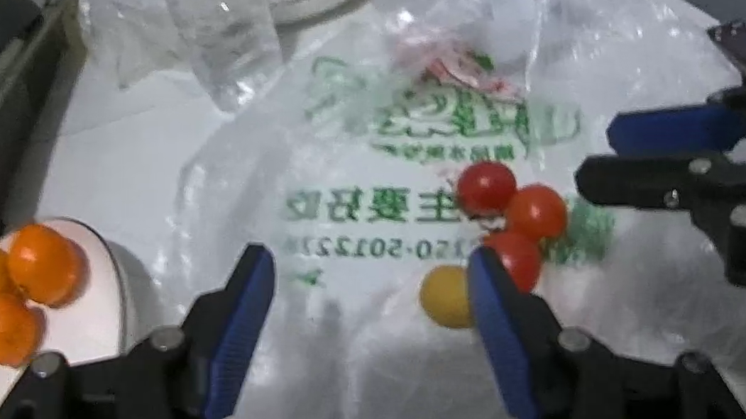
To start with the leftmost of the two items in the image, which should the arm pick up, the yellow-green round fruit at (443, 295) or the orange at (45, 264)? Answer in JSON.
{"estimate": "the orange"}
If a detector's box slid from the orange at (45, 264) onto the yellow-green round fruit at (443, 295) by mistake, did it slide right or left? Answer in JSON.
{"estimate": "right"}
